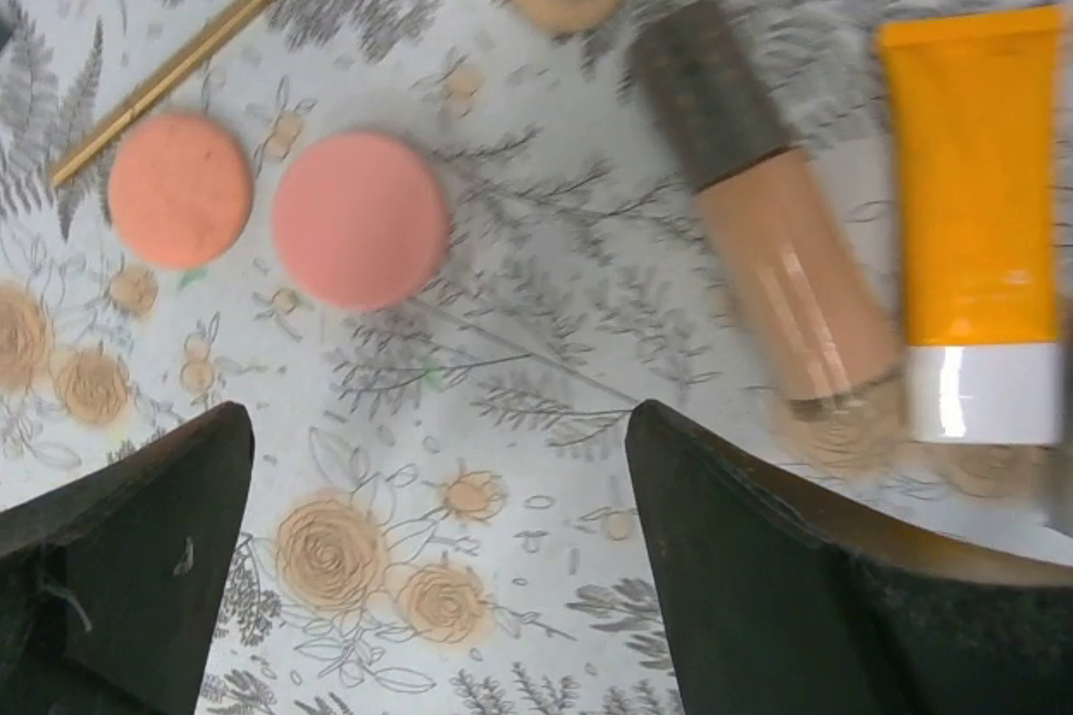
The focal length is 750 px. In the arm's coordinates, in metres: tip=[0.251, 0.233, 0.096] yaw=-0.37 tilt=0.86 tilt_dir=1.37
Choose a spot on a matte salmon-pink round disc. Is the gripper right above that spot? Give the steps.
Matte salmon-pink round disc: pixel (362, 221)
Spot straight below the gripper: (499, 373)
Offset right in the image ~ -0.039 m
Offset up in the image ~ 0.049 m
Image right, in the arm's axes = (cos(yaw), sin(yaw)) = (cos(-0.37), sin(-0.37)) = (0.932, -0.362)
Image up, in the arm's axes = (-sin(yaw), cos(yaw)) = (0.362, 0.932)
Move = offset right * image right + offset up * image up = -0.039 * (0.932, -0.362) + 0.049 * (0.362, 0.932) = (-0.019, 0.060) m
Goal = tip + move = (0.251, 0.233) + (-0.019, 0.060) = (0.232, 0.293) m
Distance to move = sqrt((-0.019)**2 + 0.060**2) = 0.063 m
Lined up (within 0.02 m)? 0.063 >= 0.02, so no
